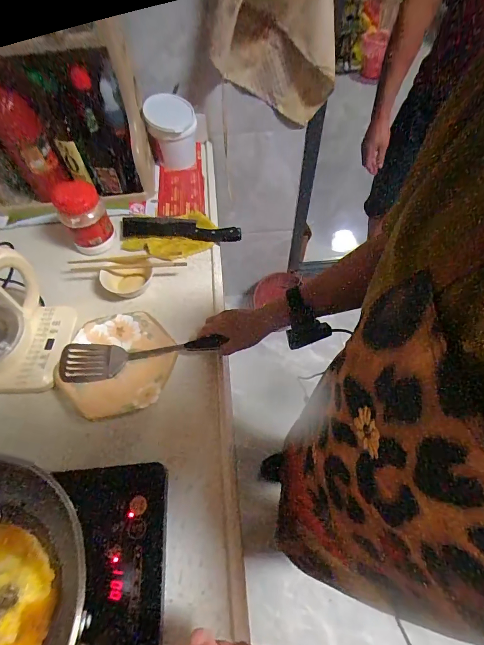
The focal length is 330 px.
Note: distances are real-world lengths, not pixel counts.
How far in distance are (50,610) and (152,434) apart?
0.225m

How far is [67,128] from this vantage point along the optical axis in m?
0.723

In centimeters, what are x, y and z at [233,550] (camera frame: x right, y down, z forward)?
(-1.2, 31.7, 46.3)

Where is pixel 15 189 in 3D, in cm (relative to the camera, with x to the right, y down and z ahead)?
(-58.8, -34.4, 86.1)

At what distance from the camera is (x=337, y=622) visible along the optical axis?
3.404 feet

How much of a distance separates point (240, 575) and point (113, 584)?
0.160 m

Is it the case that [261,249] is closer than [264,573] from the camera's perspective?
No

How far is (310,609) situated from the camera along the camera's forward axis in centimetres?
105.3

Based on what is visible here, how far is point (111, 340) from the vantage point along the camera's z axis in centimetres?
62.9

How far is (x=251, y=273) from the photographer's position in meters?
1.612

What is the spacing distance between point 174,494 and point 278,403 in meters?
0.957

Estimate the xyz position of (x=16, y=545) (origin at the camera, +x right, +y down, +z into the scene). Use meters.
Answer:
(-0.281, 0.278, 0.414)

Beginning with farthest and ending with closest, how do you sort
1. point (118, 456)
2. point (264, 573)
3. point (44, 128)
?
1. point (264, 573)
2. point (44, 128)
3. point (118, 456)

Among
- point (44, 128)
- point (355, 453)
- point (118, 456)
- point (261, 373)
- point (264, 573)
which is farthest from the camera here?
point (261, 373)

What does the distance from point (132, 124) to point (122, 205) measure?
18.7cm

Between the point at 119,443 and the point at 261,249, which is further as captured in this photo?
the point at 261,249

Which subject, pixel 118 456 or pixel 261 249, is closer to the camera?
pixel 118 456

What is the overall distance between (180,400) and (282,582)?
92.5 cm

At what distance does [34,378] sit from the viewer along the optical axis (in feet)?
1.914

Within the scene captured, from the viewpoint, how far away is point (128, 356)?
0.611 metres

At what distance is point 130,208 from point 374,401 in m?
0.798

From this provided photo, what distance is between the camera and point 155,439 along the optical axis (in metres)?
0.526

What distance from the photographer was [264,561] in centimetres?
111.2
